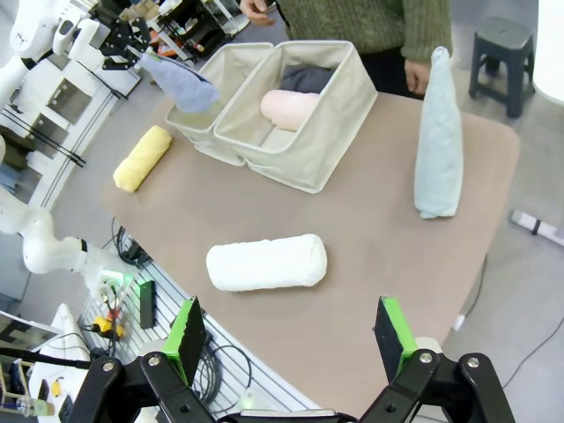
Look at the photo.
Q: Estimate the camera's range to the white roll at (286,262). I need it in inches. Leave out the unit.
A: 20.1
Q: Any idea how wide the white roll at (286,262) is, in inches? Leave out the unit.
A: 3.3
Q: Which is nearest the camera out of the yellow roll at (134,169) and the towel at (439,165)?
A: towel
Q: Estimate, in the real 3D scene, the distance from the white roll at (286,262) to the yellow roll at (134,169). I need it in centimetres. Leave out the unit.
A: 63.0
